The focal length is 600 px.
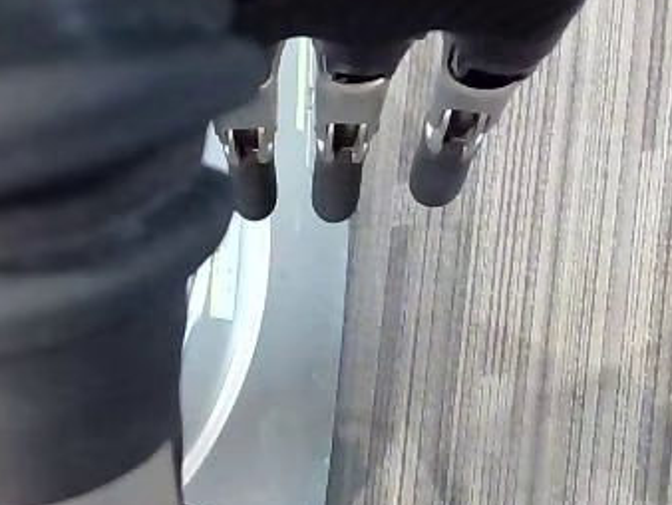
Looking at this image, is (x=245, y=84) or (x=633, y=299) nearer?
(x=245, y=84)

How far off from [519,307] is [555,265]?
54 mm

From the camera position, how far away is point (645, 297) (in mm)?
578

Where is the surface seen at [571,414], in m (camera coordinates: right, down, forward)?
(0.226, 0.157, 0.591)

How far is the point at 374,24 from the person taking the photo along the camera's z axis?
0.08m

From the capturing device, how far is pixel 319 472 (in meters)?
0.61

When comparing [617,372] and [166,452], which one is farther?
[617,372]

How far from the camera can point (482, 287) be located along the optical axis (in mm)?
644

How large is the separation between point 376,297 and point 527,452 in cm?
22.4

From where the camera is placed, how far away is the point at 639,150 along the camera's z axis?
0.60 metres

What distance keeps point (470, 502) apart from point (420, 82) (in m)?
0.46

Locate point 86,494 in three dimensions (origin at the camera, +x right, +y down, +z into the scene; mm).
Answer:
(-26, 25, 59)

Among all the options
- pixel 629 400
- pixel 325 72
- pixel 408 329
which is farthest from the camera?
pixel 408 329

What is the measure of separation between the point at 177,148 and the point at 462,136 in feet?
0.35

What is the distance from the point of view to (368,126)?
163 millimetres

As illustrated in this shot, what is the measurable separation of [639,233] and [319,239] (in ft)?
1.00

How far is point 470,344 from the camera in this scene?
0.64 meters

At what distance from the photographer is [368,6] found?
0.07m

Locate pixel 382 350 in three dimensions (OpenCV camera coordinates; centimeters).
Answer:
(5.2, 11.3, 68.3)

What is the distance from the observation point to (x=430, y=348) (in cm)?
65.8

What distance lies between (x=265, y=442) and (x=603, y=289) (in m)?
0.35

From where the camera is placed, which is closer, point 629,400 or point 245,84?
point 245,84

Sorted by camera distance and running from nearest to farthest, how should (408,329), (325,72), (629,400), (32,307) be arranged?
1. (32,307)
2. (325,72)
3. (629,400)
4. (408,329)
